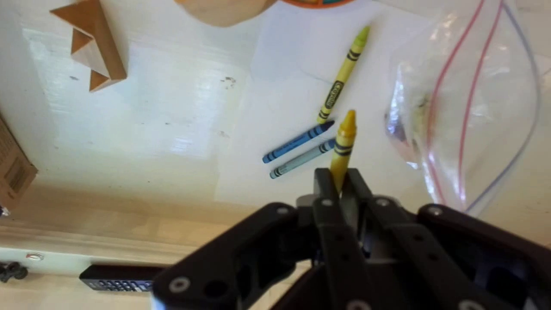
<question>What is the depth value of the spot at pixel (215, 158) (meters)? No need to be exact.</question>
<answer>0.33 meters.</answer>
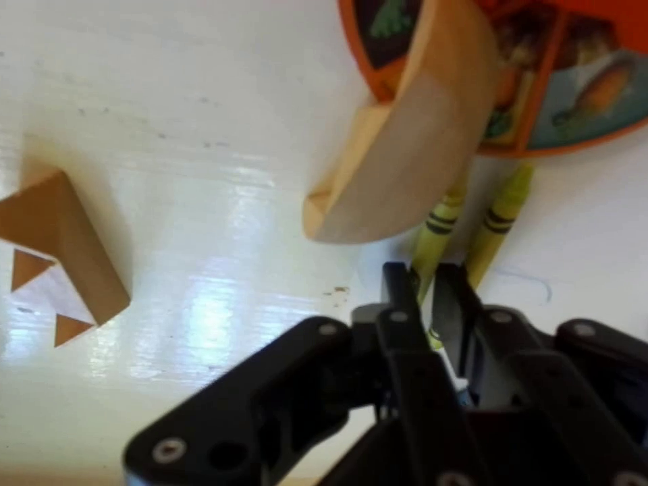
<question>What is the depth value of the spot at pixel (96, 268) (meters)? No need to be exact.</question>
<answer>0.16 meters.</answer>
